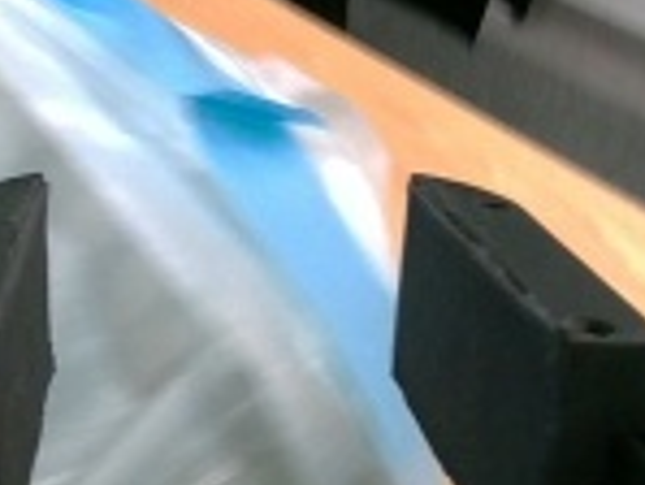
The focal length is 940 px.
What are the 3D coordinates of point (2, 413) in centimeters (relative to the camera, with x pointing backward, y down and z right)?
(-7.3, 1.4, -2.6)

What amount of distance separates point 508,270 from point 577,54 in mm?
1971

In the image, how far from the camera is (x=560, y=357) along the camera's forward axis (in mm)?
78

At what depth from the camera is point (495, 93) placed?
1826 mm

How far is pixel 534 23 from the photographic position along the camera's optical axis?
203.1cm

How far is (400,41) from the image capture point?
1.94 metres

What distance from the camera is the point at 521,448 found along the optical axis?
84 millimetres

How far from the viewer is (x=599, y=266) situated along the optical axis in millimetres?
484

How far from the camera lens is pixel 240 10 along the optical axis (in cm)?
65.5

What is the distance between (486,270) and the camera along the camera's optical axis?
90 millimetres

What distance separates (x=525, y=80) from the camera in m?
1.88

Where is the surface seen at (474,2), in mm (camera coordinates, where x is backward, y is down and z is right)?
(-1599, -396, 242)

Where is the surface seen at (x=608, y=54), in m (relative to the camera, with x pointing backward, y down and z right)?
(-1.933, -0.367, 0.540)
